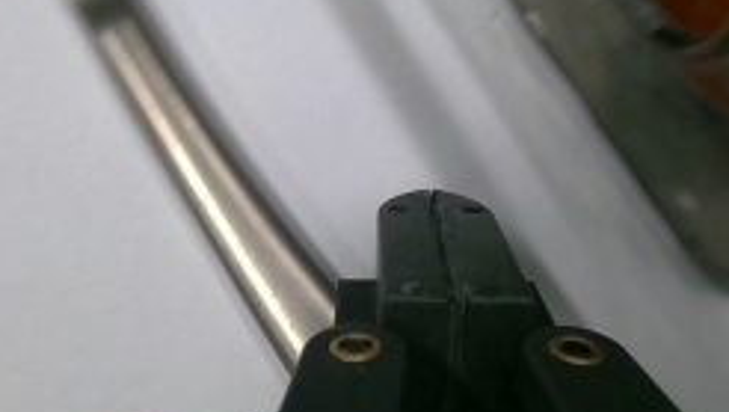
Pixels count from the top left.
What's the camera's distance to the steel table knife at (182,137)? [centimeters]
12.0
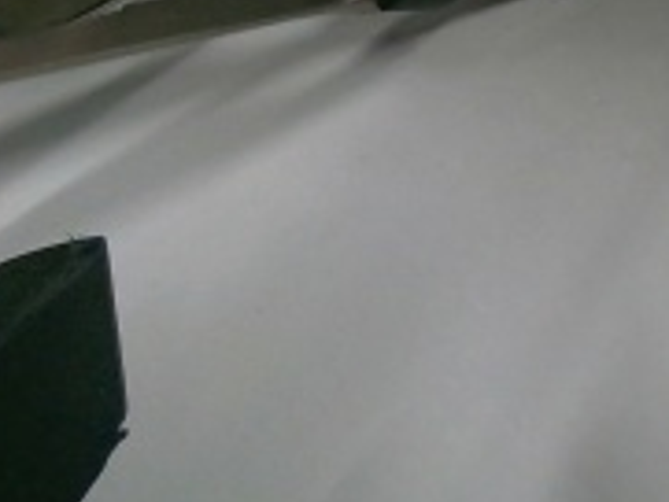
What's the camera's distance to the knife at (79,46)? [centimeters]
19.7
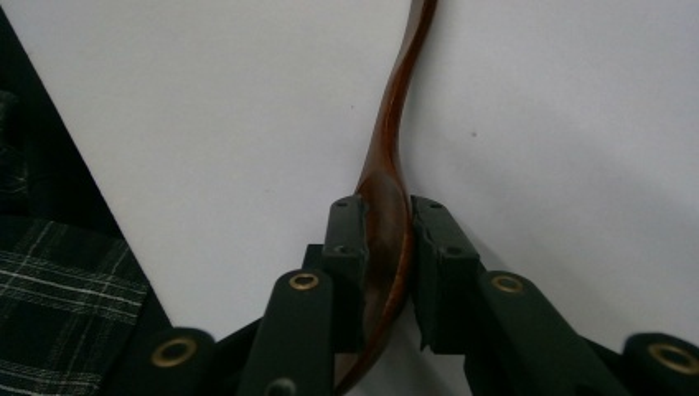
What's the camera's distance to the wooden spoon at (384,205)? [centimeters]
9.2
